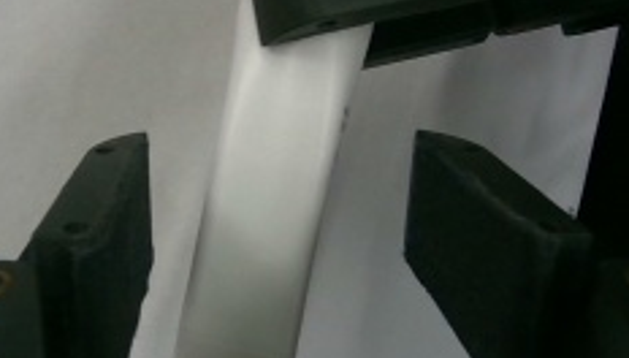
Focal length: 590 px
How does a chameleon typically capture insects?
A chameleon captures insects by rapidly projecting its long, sticky tongue.
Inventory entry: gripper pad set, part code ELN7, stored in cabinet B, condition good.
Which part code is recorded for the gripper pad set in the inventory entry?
Part code ELN7
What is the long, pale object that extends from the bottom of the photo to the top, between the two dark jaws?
It appears to be a smooth, white, flat bar or strip, although its exact purpose is unclear.
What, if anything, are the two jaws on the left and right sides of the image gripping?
Nothing; the jaws are open.
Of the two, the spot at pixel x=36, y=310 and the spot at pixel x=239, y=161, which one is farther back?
the spot at pixel x=239, y=161
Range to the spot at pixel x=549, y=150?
198 millimetres
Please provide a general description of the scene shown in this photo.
Two dark gripper fingers stand apart on the left and right, with a white, slightly slanted bar visible between them. Dark parts with angular edges occupy the top and right of the view. The background is a plain, pale grey surface.
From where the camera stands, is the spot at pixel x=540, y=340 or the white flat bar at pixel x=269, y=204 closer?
the spot at pixel x=540, y=340
